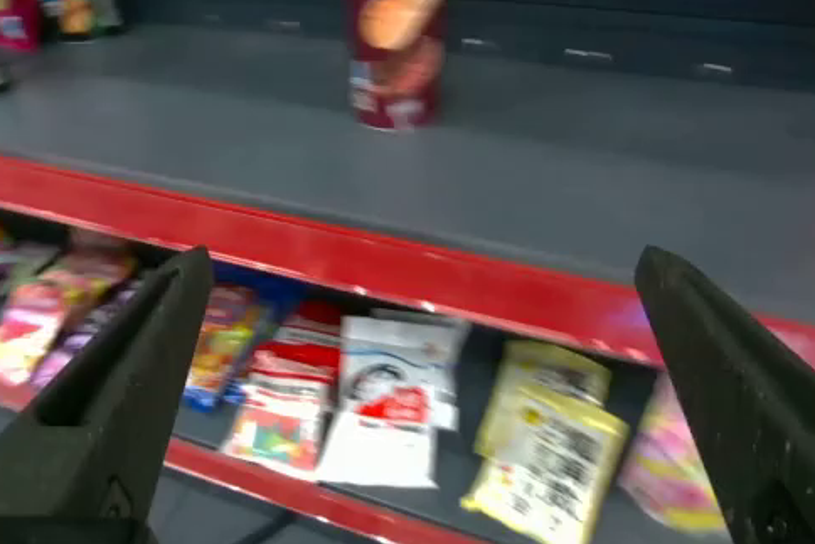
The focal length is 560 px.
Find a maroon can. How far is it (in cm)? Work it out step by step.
Pixel: (394, 58)
Opposite edges: (352, 55), (442, 55)
Apparent size = 442 - 352 = 90 px
Physical size ≈ 6.5 cm
Distance = focal length · physical size / apparent size = 560 · 6.5 / 90 = 40.4 cm
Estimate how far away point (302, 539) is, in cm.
100.7
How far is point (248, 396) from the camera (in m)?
0.710
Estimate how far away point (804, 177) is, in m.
0.377
